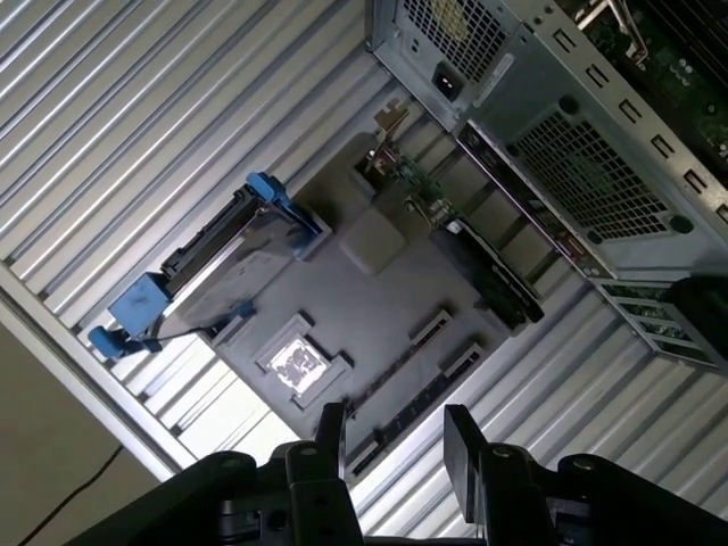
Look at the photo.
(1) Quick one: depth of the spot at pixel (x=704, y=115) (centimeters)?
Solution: 36.4
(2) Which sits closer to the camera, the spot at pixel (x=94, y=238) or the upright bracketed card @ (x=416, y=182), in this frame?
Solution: upright bracketed card @ (x=416, y=182)
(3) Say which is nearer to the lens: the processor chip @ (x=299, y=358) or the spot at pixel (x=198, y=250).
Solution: spot at pixel (x=198, y=250)
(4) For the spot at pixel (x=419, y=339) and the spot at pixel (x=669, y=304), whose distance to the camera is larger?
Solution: spot at pixel (x=419, y=339)
